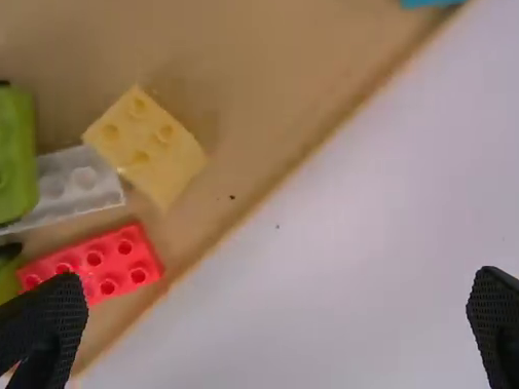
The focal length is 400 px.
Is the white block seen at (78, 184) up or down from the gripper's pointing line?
Move down.
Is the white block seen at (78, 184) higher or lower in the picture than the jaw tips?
The white block seen at (78, 184) is higher in the picture.
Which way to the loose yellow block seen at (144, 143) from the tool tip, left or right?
I'm going with left.
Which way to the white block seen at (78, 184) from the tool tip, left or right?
I'm going with left.
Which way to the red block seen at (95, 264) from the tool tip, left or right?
I'm going with left.
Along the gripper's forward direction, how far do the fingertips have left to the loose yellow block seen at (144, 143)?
Around 9.0 cm to go.
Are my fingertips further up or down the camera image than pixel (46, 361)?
The fingertips are further up in the camera image.
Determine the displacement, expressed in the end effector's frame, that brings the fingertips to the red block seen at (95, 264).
It's 9.2 cm left, 6.8 cm down and 8.3 cm forward in the gripper's frame.
